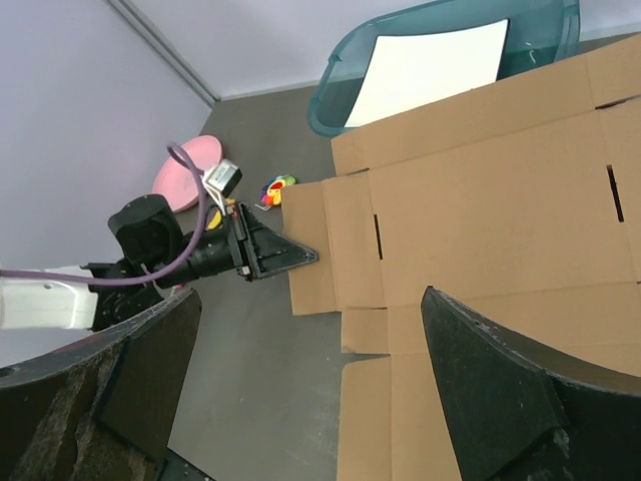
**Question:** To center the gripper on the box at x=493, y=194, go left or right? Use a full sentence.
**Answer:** To grasp the box at x=493, y=194, the jaws have to slide right.

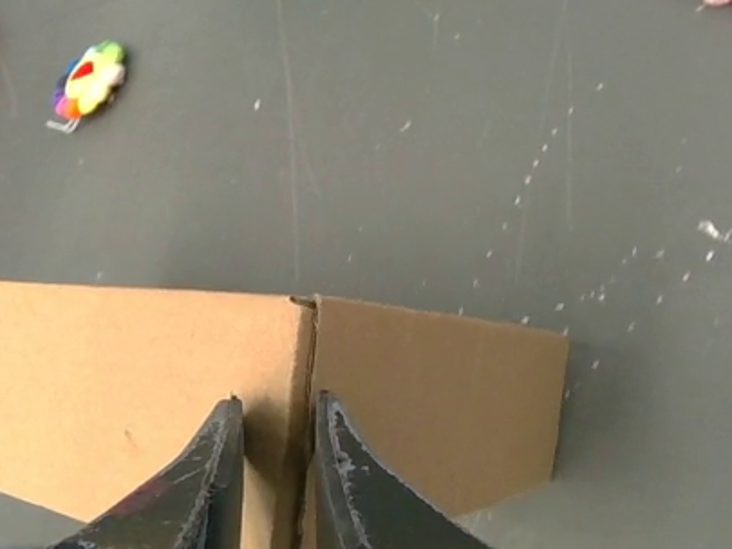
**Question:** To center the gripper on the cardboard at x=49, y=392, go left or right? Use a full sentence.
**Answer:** To grasp the cardboard at x=49, y=392, the jaws have to slide left.

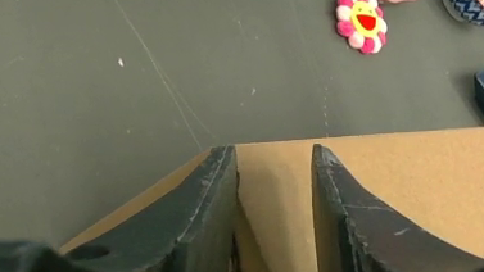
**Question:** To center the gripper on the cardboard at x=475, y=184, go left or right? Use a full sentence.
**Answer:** To grasp the cardboard at x=475, y=184, the jaws have to slide right.

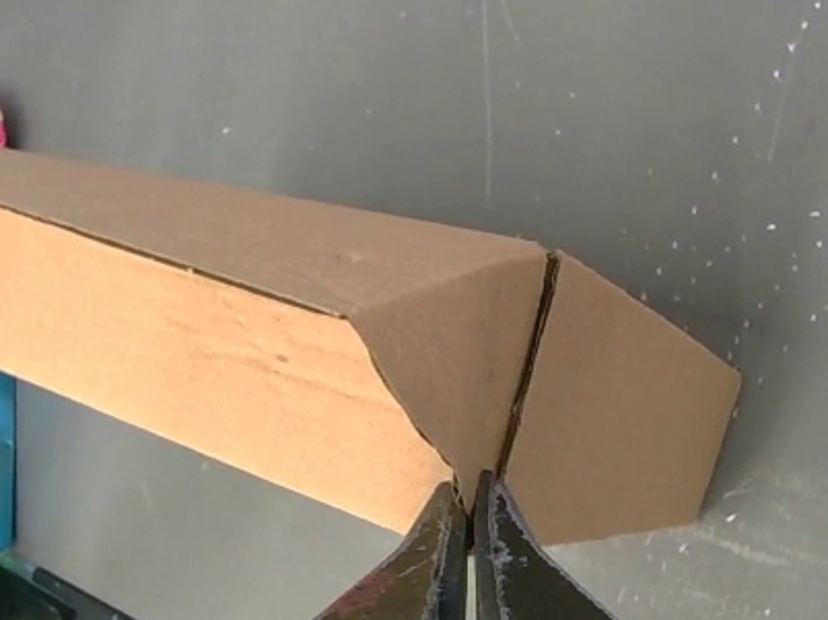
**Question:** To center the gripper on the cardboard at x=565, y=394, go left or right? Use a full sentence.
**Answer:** To grasp the cardboard at x=565, y=394, the jaws have to slide right.

